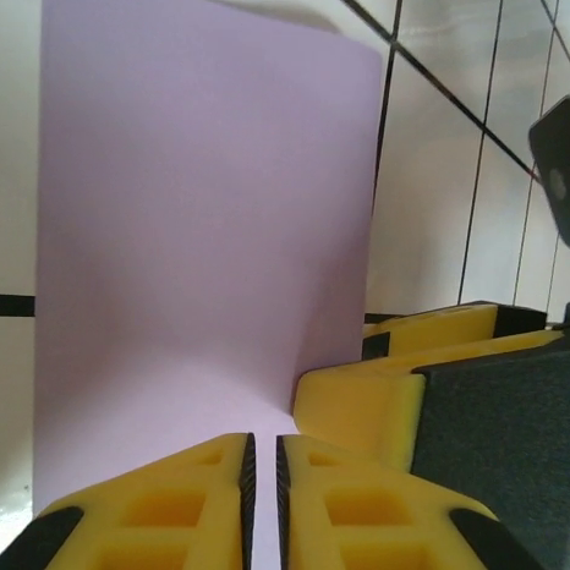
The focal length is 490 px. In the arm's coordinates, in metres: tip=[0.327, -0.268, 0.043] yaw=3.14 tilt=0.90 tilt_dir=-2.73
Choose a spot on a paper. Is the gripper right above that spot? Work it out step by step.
Paper: pixel (208, 129)
Going straight down, the gripper lands at: (162, 410)
Gap right in the image ≈ 0.015 m
Gap up in the image ≈ 0.066 m
Image right, in the arm's axes = (cos(yaw), sin(yaw)) = (cos(3.14), sin(3.14)) = (-1.000, 0.002)
Image up, in the arm's axes = (-sin(yaw), cos(yaw)) = (-0.002, -1.000)
Move = gap right · image right + gap up · image up = 0.015 · (-1.000, 0.002) + 0.066 · (-0.002, -1.000) = (-0.015, -0.066) m
Target = tip + move = (0.327, -0.268) + (-0.015, -0.066) = (0.312, -0.334) m
Distance to move = √((-0.015)² + (-0.066)²) = 0.068 m
Lined up (within 0.02 m)? 0.068 ≥ 0.02, so no
